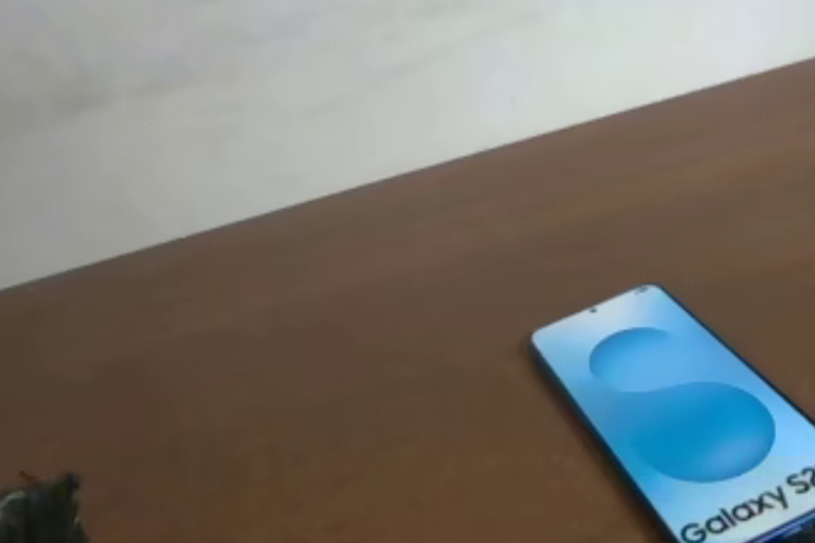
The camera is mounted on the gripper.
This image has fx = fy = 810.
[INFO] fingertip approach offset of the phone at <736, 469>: 166 mm
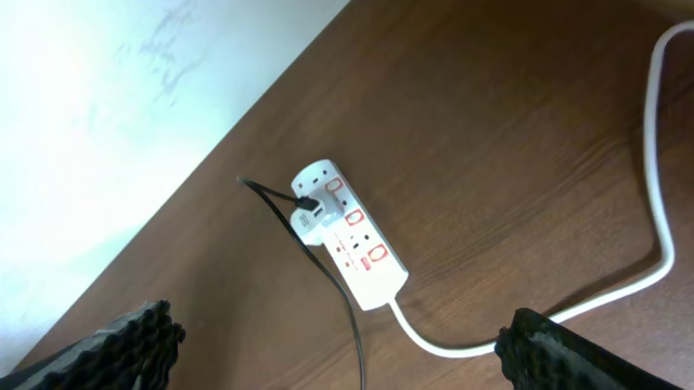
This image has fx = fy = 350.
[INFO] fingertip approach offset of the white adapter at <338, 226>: 313 mm
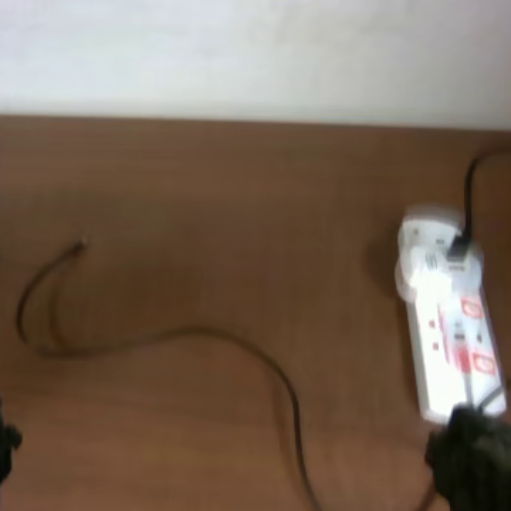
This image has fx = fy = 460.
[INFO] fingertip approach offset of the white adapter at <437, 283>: 287 mm
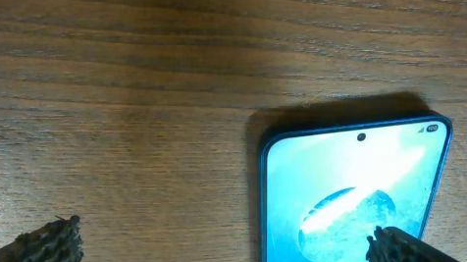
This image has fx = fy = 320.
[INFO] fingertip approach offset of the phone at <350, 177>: 33 mm
